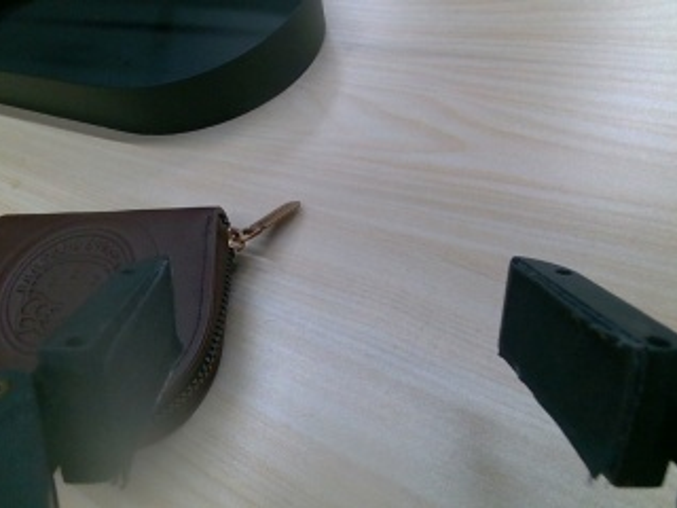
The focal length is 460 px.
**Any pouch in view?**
Yes.

